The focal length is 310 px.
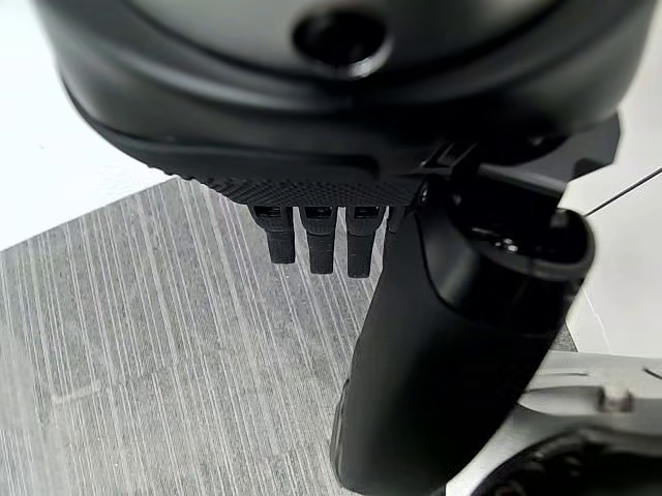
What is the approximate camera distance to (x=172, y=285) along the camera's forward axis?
0.63 m

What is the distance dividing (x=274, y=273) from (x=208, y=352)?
197mm

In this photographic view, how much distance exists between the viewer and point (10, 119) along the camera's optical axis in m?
0.46

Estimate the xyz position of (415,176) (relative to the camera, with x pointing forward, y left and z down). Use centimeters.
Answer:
(6.3, -1.4, -1.7)

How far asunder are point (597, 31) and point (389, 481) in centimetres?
10.5

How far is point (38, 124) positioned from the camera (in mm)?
484

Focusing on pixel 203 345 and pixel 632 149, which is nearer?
pixel 632 149

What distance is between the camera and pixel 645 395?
0.09 metres

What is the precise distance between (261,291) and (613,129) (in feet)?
1.92

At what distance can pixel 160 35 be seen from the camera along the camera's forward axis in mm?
43

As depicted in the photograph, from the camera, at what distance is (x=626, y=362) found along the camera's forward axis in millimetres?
110

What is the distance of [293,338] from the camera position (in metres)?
0.58

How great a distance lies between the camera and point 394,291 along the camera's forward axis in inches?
2.48

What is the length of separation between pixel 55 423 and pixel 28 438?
0.251ft

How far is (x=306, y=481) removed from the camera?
54.2 cm

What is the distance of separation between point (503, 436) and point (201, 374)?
623 millimetres

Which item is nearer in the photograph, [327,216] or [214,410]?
[327,216]

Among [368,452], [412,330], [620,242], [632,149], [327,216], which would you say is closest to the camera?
[412,330]

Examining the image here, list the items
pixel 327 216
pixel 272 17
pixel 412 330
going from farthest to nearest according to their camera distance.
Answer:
pixel 327 216 → pixel 412 330 → pixel 272 17

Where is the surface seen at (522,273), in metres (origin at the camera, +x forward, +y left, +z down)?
(0.049, -0.028, 0.002)

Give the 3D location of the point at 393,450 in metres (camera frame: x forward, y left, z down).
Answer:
(0.077, -0.012, 0.046)

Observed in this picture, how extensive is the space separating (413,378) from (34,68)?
0.60 m
